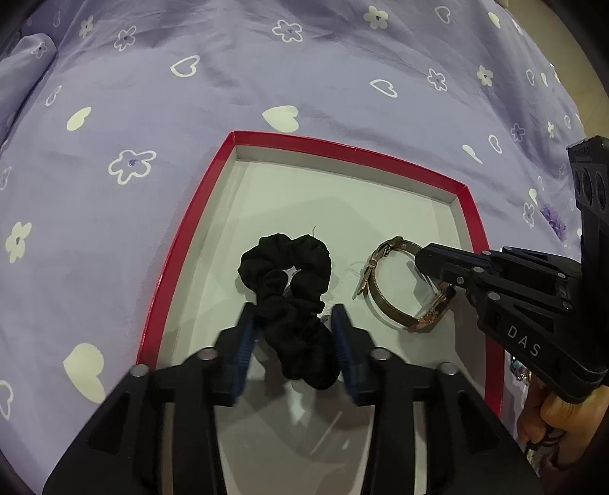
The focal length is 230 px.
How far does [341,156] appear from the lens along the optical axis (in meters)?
0.172

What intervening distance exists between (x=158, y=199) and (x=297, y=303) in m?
0.116

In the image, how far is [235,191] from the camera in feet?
0.534

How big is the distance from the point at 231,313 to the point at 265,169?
0.110m

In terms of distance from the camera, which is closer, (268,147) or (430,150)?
(268,147)

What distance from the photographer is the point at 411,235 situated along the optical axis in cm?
16.5

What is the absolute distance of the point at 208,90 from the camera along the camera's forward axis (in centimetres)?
18.9

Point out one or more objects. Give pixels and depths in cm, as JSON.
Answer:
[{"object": "black scrunchie", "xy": [289, 267], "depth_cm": 12.8}, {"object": "red-rimmed tray", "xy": [345, 149], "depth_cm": 16.8}]

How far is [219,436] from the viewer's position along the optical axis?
92 mm

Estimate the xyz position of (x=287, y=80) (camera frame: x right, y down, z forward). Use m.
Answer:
(-0.006, -0.185, 0.207)

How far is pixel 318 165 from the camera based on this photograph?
0.178 meters

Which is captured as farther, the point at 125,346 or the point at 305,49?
the point at 305,49

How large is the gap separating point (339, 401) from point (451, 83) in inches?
18.20

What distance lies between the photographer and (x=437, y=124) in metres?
0.224

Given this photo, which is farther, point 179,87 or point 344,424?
point 179,87

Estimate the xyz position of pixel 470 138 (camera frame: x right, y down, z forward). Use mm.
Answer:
(252, -159, 236)

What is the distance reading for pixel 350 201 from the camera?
0.170m

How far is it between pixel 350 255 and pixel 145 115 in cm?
22.4
